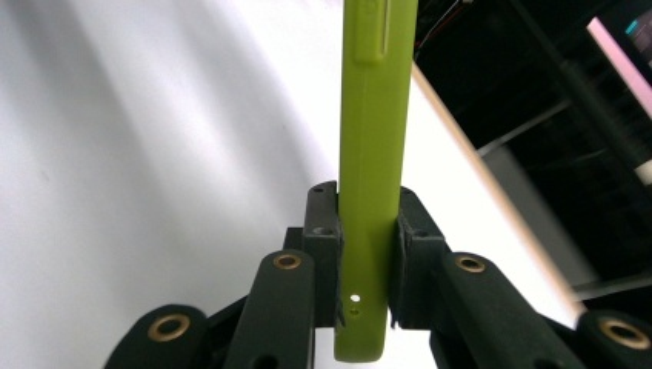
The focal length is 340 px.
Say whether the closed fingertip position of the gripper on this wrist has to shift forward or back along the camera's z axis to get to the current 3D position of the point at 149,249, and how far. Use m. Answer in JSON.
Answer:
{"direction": "forward", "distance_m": 0.024}

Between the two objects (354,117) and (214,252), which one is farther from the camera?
(214,252)

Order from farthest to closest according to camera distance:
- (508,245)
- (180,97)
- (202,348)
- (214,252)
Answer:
1. (508,245)
2. (180,97)
3. (214,252)
4. (202,348)

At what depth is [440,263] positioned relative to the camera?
0.070 m

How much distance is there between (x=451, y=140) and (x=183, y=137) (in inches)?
11.90

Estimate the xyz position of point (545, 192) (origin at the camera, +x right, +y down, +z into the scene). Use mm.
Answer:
(937, 37, 1418)

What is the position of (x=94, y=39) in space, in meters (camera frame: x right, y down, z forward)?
(-0.116, -0.073, 0.167)

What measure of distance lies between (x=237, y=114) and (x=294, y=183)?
0.054 m

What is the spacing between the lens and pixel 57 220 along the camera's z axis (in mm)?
122

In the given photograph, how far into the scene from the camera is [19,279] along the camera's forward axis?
0.358ft

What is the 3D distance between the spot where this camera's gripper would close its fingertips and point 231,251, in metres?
0.075

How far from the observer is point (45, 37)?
152mm

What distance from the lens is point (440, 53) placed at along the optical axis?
4.851ft

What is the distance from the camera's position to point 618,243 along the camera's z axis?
1.275 m

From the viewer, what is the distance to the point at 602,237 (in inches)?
51.54

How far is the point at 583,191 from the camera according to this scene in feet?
4.319

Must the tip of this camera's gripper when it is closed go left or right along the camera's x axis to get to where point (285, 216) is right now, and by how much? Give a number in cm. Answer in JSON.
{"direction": "left", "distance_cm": 3.1}

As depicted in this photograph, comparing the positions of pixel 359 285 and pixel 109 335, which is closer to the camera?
pixel 359 285

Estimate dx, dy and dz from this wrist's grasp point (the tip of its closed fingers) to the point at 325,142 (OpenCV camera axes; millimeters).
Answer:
(-9, -37, 127)

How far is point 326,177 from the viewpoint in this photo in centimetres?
22.3

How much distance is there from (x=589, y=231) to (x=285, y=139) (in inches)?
62.16

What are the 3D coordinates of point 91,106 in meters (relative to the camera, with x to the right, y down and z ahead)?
(-0.106, -0.035, 0.150)

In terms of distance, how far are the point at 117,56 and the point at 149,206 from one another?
8.5 centimetres

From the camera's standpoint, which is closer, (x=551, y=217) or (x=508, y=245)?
(x=508, y=245)

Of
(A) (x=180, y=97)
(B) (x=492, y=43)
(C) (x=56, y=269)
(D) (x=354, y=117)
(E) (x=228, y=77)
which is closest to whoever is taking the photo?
(D) (x=354, y=117)

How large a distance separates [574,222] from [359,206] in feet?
5.401
